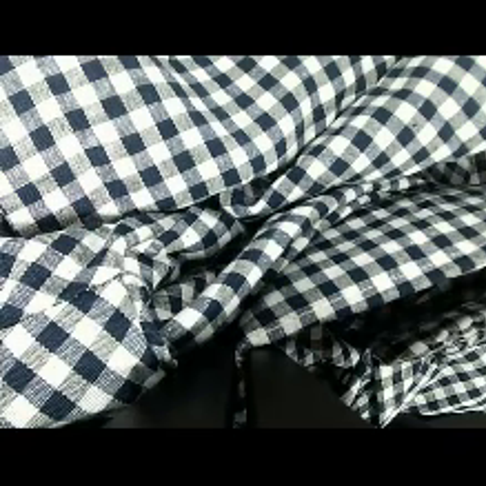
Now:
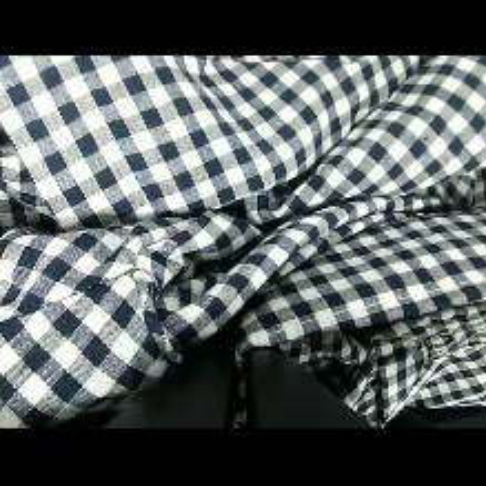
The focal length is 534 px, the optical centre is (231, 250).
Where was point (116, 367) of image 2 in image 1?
moved
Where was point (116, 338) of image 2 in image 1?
moved
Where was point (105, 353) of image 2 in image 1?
moved
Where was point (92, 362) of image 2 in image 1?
moved
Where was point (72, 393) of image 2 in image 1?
on the gripper
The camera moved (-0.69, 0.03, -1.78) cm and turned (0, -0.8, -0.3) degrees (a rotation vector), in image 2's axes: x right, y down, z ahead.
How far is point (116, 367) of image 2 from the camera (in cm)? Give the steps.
In image 1: it moved, so can't triangulate
Depth ≈ 9.2 cm
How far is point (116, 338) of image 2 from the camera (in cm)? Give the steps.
In image 1: it moved, so can't triangulate
Depth ≈ 9.0 cm
